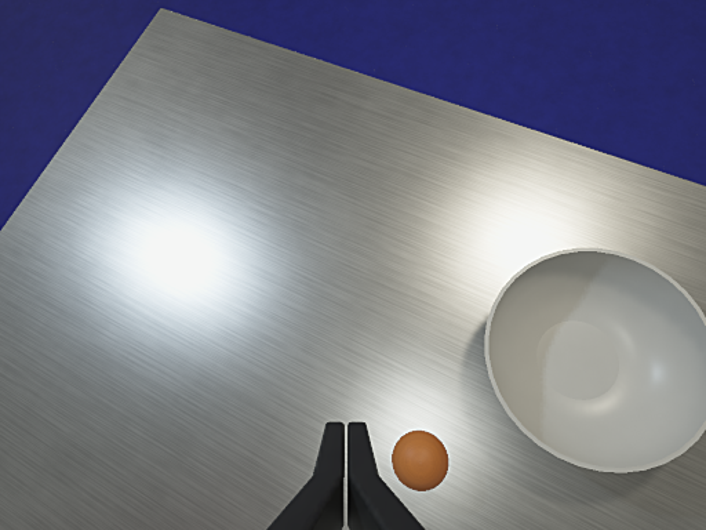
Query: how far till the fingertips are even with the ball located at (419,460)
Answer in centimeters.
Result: Around 18.6 centimeters forward.
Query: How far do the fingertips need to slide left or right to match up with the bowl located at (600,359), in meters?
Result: That's 0.204 meters right.
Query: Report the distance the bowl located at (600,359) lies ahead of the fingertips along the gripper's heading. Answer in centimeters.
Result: Around 23.6 centimeters forward.
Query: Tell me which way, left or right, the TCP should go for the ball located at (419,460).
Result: Looks like right.
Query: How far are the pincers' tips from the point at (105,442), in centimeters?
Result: 36.9 centimeters away.
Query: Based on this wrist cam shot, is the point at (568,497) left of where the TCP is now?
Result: No
